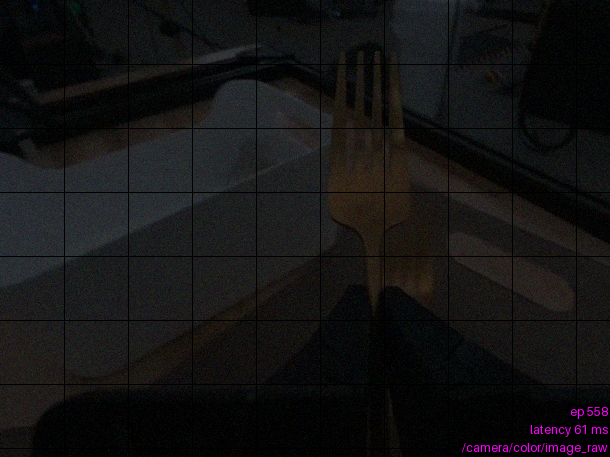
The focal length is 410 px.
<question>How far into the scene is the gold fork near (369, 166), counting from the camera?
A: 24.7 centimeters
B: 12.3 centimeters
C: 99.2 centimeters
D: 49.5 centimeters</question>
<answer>B</answer>
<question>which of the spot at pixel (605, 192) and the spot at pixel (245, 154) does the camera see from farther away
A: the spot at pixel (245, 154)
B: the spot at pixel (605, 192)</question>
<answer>B</answer>
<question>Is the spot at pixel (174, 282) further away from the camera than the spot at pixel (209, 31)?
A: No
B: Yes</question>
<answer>A</answer>
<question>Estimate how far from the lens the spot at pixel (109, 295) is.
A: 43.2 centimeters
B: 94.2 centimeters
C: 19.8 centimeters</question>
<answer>C</answer>
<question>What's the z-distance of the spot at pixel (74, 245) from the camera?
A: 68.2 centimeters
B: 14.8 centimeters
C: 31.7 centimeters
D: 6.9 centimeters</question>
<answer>C</answer>
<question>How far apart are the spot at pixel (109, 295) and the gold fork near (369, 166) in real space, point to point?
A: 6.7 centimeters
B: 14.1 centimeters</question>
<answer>B</answer>
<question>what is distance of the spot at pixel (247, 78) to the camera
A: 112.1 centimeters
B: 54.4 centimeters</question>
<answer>B</answer>
